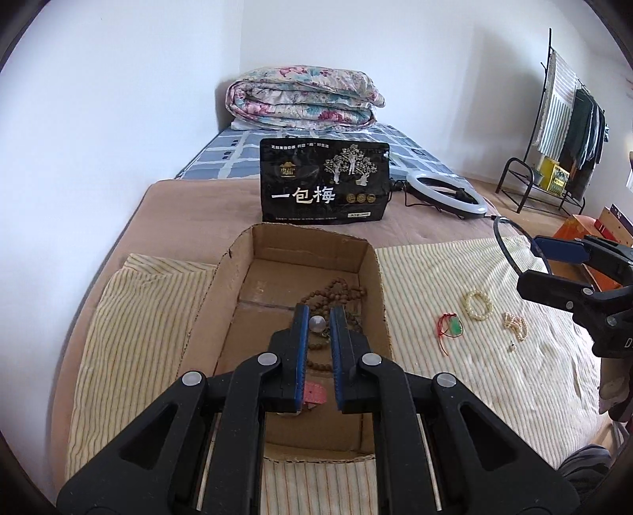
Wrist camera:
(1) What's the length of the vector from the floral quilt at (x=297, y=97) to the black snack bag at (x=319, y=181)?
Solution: 79.2 cm
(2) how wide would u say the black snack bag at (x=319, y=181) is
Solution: 15.1 cm
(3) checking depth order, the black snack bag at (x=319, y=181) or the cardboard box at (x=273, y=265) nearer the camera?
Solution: the cardboard box
